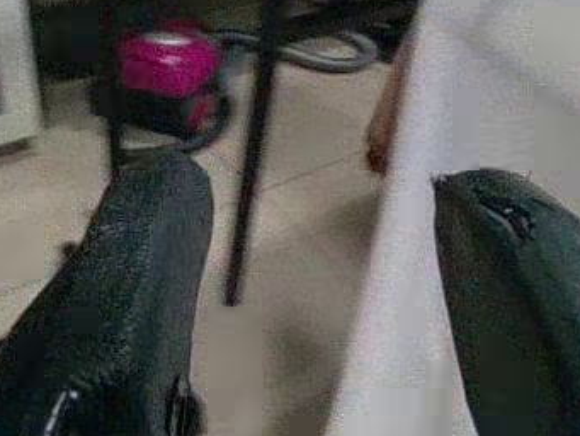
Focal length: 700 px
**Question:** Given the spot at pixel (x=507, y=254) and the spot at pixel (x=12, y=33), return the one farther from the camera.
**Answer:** spot at pixel (x=12, y=33)

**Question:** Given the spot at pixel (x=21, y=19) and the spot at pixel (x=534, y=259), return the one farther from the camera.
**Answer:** spot at pixel (x=21, y=19)

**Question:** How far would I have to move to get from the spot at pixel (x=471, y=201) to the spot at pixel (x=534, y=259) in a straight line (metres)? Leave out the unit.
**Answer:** 0.014

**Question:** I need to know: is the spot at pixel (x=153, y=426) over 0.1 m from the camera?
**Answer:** no

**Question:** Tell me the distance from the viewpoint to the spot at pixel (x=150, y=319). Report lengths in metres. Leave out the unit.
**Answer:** 0.067

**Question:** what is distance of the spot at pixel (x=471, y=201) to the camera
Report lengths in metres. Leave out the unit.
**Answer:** 0.085

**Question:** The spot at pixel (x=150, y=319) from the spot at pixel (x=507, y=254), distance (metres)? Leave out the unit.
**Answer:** 0.038

